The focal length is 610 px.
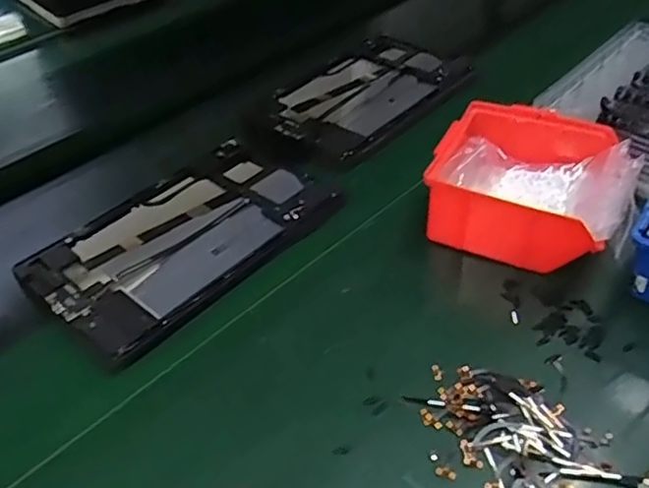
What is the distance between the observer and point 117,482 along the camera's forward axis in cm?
38.6

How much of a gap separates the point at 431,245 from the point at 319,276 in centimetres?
9.7

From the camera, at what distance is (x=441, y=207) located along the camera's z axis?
0.46 m

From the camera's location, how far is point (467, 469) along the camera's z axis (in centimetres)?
35.3

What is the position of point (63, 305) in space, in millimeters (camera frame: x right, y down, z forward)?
(-196, 46, 455)

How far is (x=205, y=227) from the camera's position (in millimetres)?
515

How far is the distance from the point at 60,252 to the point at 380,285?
268mm

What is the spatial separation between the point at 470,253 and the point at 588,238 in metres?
0.09

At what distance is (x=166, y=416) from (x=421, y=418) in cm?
16.9

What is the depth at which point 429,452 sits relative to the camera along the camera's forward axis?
36.3 cm

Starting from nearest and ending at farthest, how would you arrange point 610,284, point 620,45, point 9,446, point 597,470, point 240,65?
point 597,470
point 9,446
point 610,284
point 620,45
point 240,65

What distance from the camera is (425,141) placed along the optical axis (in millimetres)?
646

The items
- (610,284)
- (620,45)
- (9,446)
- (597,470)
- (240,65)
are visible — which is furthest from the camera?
(240,65)

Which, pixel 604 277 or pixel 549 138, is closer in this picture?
pixel 604 277

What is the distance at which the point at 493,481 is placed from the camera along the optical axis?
347 millimetres

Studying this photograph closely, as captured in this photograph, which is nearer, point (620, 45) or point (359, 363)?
point (359, 363)

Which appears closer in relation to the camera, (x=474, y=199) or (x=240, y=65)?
(x=474, y=199)

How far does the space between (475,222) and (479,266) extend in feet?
0.13

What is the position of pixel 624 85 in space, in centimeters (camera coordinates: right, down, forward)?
(27.9, -14.8, 56.3)

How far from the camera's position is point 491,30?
1.61 metres

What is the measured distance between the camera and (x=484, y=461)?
0.35 meters

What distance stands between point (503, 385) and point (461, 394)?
2.9cm

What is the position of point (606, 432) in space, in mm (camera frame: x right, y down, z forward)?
(169, 113, 363)
